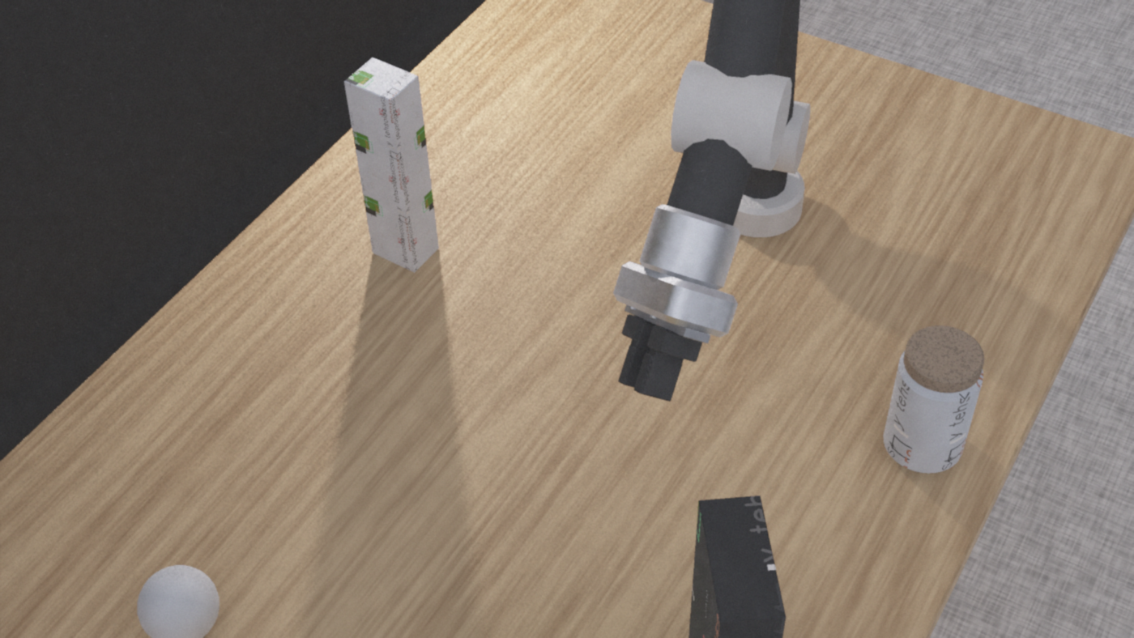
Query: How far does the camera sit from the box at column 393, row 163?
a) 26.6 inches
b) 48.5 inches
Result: b)
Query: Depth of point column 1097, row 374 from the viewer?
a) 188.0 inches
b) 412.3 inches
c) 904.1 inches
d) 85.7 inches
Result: d)
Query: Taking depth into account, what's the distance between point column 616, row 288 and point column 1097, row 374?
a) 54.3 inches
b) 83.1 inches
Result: a)
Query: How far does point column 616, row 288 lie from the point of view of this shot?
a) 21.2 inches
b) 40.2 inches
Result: b)
